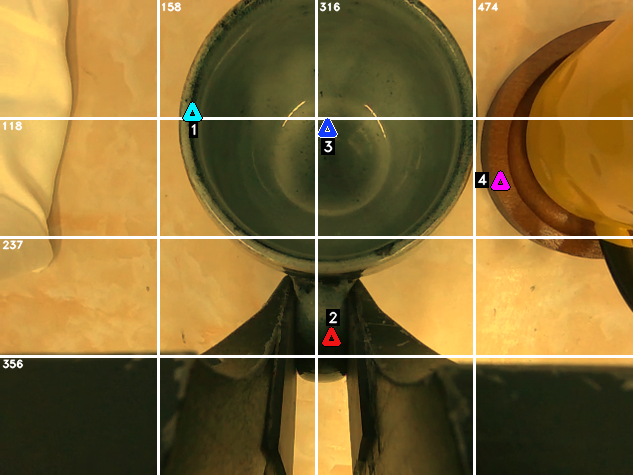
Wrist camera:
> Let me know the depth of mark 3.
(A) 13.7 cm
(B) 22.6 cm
(A)
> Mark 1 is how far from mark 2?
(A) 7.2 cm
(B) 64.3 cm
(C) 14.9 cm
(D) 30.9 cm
(A)
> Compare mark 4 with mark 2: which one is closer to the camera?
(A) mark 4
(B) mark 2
(B)
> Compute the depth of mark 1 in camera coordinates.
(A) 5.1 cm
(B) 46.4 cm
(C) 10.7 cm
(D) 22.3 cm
(C)
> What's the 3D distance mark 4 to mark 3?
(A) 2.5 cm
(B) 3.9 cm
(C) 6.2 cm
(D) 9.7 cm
(D)
